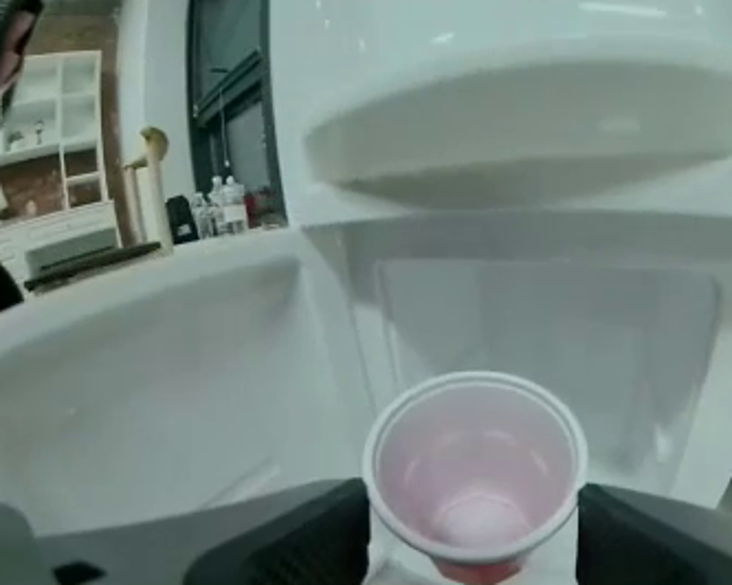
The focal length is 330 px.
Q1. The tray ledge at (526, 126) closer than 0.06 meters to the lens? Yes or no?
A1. No

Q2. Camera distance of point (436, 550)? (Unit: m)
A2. 0.064

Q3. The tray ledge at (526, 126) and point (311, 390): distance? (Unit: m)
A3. 0.218

